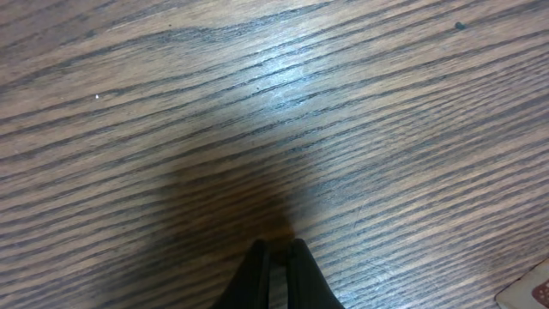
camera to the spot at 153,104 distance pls 9.2 centimeters
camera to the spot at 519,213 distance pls 10.3 centimeters
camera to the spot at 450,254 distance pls 10.2 centimeters
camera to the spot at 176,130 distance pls 9.3 centimeters
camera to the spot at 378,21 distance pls 9.7 centimeters
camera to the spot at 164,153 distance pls 9.3 centimeters
